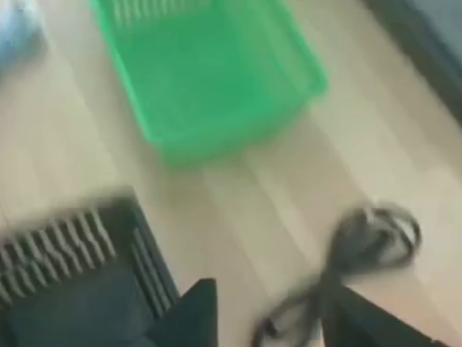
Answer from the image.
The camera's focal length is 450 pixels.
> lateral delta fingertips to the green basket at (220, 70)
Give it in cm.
left 2.7 cm
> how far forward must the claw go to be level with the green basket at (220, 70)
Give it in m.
0.251 m
